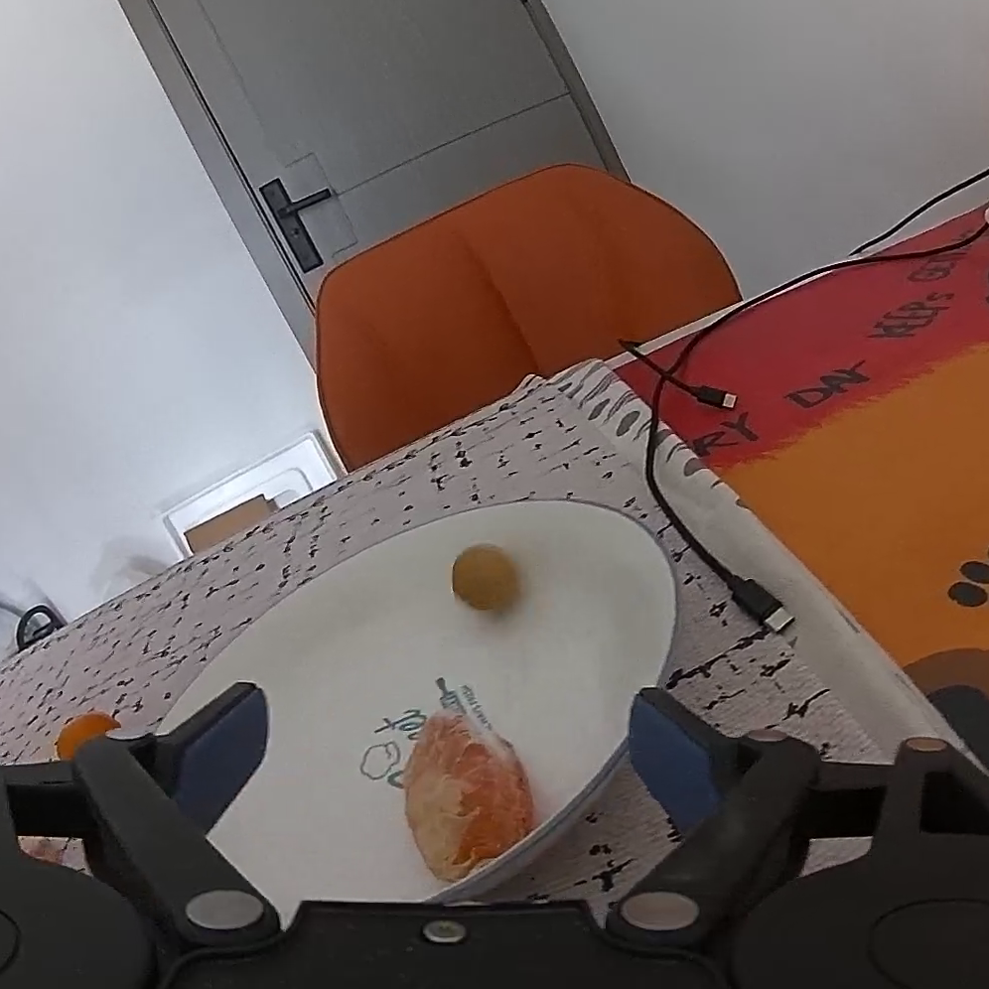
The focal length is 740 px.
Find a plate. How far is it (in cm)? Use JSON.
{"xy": [325, 659], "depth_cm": 30.6}
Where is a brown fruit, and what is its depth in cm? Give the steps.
Pixel: (483, 576)
Endpoints: (487, 544), (487, 614)
Apparent size = 614 − 544 = 70 px
True size ≈ 2.7 cm
Depth = focal length × true size / apparent size = 740 × 2.7 / 70 = 28.5 cm
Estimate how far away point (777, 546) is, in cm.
24.2
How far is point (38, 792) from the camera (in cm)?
8.0
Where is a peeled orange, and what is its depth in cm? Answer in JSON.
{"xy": [469, 792], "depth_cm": 18.6}
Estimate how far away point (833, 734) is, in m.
0.17
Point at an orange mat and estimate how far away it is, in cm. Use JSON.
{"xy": [970, 481], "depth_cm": 23.5}
